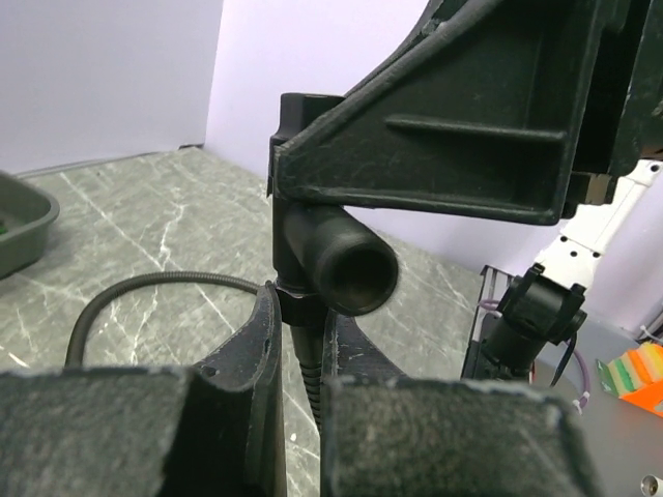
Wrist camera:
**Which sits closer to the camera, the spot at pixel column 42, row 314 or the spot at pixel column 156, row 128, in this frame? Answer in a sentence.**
Comparing how far the spot at pixel column 42, row 314 and the spot at pixel column 156, row 128 are from the camera, the nearer is the spot at pixel column 42, row 314.

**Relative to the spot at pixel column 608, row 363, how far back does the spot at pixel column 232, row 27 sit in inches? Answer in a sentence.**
How much farther the spot at pixel column 232, row 27 is than the spot at pixel column 608, row 363 from the camera: 9.6 inches.

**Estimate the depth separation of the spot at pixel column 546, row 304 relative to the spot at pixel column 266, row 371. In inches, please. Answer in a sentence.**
The range offset of the spot at pixel column 546, row 304 beyond the spot at pixel column 266, row 371 is 15.0 inches.

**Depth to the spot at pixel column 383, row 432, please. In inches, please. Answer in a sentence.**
The range from the camera to the spot at pixel column 383, row 432 is 1.2 inches.

